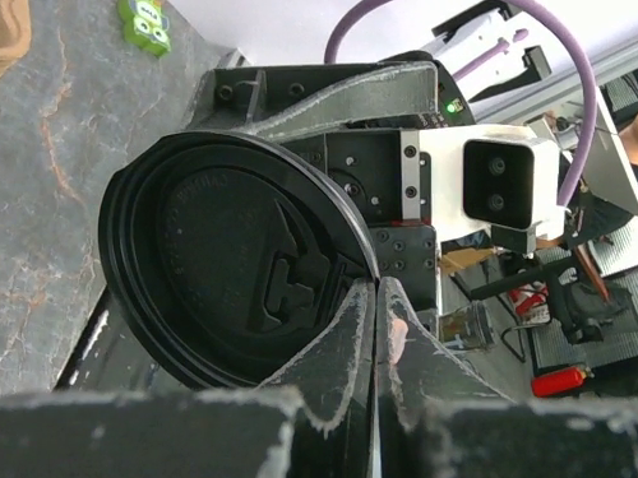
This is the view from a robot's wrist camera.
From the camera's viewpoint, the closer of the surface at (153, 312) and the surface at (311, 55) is the surface at (153, 312).
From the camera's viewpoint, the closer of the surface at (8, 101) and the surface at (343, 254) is the surface at (343, 254).
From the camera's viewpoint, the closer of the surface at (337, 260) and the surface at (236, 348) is the surface at (337, 260).
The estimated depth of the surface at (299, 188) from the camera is 15 cm.
